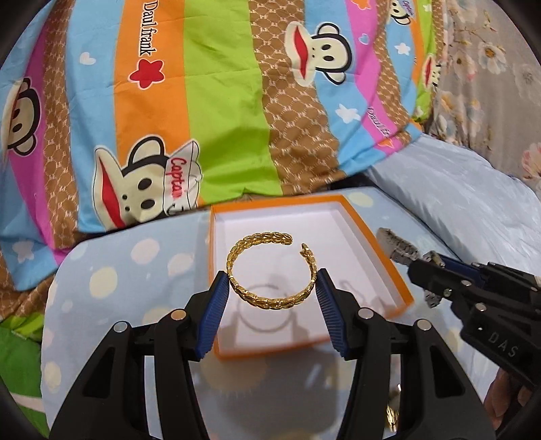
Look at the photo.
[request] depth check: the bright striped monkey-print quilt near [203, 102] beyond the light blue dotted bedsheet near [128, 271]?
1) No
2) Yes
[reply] 2)
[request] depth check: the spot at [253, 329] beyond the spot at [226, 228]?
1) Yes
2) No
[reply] 2)
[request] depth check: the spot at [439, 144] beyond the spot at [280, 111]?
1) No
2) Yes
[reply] 2)
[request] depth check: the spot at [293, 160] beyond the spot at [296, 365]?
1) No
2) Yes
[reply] 2)
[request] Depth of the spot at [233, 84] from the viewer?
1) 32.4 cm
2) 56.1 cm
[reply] 1)
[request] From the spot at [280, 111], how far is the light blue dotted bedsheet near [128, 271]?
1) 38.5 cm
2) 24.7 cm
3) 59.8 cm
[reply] 1)
